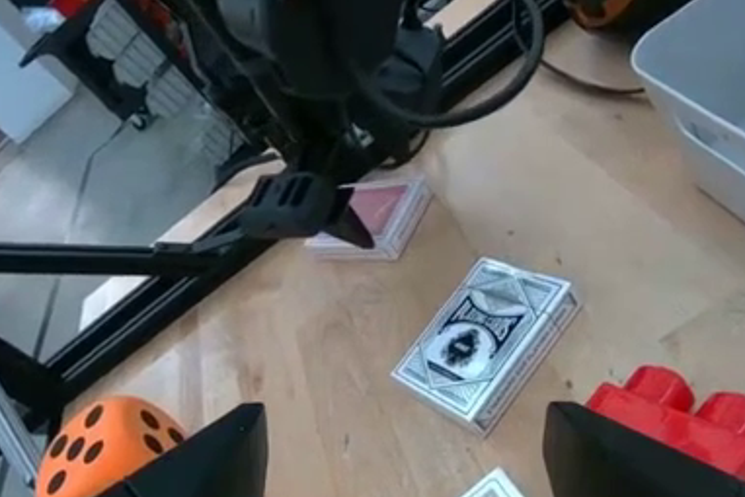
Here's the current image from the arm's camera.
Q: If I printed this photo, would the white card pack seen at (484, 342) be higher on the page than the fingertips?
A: yes
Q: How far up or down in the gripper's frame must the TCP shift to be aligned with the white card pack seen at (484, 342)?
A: down: 0.074 m
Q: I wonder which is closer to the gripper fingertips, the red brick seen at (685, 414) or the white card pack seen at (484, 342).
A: the red brick
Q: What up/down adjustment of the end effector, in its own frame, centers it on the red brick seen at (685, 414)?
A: down: 0.063 m
